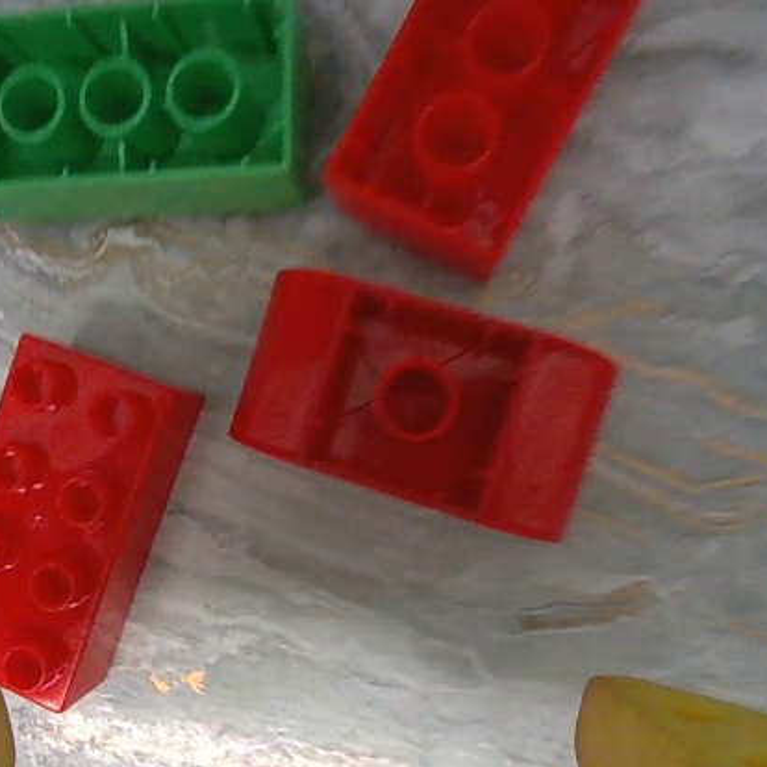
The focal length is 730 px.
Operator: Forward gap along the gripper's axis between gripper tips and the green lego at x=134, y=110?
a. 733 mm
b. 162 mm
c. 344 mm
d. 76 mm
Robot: d
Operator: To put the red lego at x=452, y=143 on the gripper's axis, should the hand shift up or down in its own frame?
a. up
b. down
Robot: a
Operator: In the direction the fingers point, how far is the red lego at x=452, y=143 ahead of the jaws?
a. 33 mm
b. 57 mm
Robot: b
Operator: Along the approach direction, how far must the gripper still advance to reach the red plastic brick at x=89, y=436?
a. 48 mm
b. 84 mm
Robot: a
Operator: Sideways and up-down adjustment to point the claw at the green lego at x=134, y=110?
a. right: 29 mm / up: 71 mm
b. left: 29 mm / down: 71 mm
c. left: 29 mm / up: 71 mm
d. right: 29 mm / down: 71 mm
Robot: c
